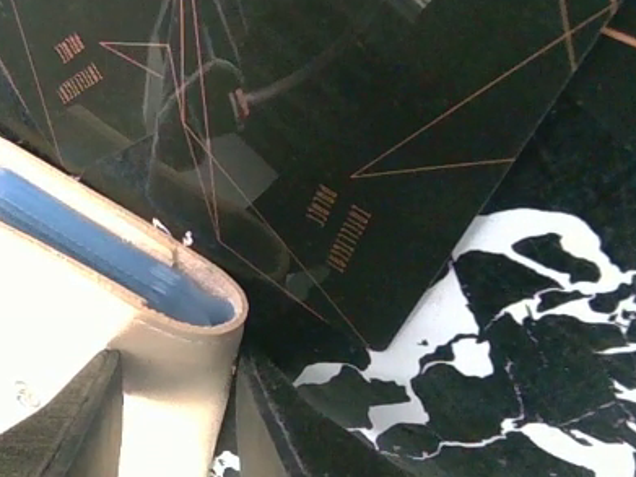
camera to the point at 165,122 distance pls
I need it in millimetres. 125 mm
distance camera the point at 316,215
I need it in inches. 4.7 in
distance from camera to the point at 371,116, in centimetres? 10.5 cm
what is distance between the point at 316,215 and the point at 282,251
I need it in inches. 0.5 in
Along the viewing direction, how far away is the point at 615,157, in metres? 0.092 m
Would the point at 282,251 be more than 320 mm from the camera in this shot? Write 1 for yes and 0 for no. 0
